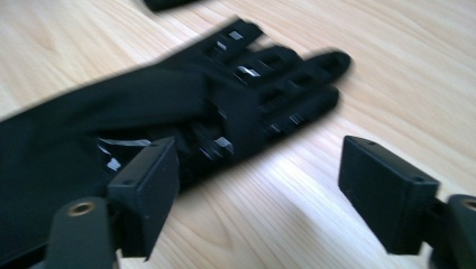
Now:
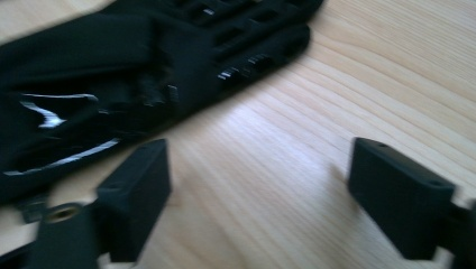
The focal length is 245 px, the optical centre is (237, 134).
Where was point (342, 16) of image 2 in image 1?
[365, 79]
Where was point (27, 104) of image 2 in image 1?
[102, 148]
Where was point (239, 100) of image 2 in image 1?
[278, 151]
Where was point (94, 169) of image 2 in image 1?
hidden
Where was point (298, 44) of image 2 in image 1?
[329, 104]
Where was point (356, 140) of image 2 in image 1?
on the gripper
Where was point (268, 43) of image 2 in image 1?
[304, 103]
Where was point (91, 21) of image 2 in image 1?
[155, 76]
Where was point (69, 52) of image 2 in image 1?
[137, 103]
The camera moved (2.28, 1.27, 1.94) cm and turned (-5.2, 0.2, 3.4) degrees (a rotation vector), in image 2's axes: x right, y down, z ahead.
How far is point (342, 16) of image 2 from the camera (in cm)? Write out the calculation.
Match in image 1: (365, 79)
Lens distortion: small
With the camera's turn undone = (365, 79) rotated by (5.2, -0.2, -3.4) degrees = (363, 47)
Disparity in y = 47 - 16 = 31 px
Pixels from centre = 47 - 134 = -87 px
Depth = (focal length · move down - pixels from centre · move ahead) / disparity = (245 · 1.27 - (-87) · 1.94) / 31 = (311.15 - (-168.78)) / 31 = 479.93 / 31 = 15.5 cm
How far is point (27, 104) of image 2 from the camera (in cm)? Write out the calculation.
Match in image 1: (102, 148)
Lens distortion: small
With the camera's turn undone = (102, 148) rotated by (5.2, -0.2, -3.4) degrees = (102, 134)
Disparity in x = 102 - 27 = 75 px
Pixels from centre = 102 - 237 = -135 px
Depth = (focal length · move right - pixels from centre · move ahead) / disparity = (245 · 2.28 - (-135) · 1.94) / 75 = (558.6 - (-261.9)) / 75 = 820.5 / 75 = 10.9 cm
